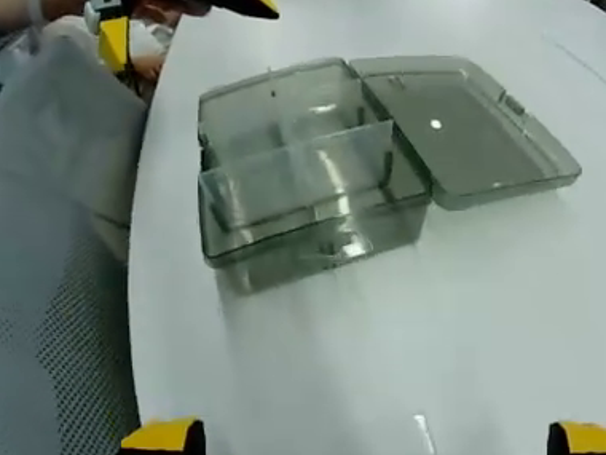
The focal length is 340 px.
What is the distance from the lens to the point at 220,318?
7.21 inches

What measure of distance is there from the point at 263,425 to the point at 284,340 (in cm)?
4.5

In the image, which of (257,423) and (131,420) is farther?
(131,420)

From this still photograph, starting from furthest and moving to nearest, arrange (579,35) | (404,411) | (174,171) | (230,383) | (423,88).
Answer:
(579,35) > (174,171) > (423,88) > (230,383) > (404,411)

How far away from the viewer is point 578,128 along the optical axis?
233 millimetres

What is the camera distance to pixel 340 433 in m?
0.136

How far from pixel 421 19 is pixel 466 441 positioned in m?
0.502

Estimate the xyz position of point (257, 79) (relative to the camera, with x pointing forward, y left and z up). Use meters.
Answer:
(0.246, 0.040, 0.116)

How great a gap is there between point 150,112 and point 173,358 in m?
0.288

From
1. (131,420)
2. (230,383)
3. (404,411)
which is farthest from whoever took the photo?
(131,420)

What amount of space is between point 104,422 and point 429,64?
0.365m

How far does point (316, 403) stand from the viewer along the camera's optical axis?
0.147m

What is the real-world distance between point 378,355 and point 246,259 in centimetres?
7.9

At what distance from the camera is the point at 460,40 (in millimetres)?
351

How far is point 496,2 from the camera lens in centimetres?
47.9

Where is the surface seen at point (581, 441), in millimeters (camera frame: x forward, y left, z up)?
(56, -75, -59)

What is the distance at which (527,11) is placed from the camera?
45.1 centimetres

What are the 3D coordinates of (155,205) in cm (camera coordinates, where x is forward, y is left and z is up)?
(25.0, 11.7, 2.0)

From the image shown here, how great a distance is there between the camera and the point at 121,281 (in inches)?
10.07

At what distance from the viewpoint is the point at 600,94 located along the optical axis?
26.9 cm

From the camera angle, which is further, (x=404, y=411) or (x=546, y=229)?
(x=546, y=229)

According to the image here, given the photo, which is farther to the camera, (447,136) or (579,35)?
(579,35)

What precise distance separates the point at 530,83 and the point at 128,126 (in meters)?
0.432
